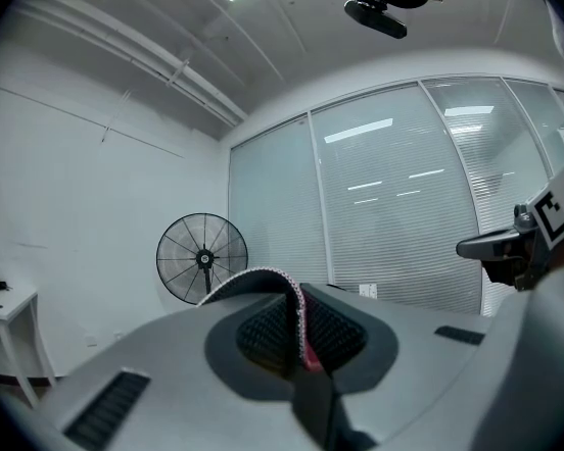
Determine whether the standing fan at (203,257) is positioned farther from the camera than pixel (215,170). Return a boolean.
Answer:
false
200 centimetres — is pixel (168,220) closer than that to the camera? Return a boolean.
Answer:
true
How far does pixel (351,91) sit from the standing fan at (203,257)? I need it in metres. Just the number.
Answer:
1.949
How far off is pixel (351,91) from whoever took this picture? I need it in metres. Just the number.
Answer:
1.010
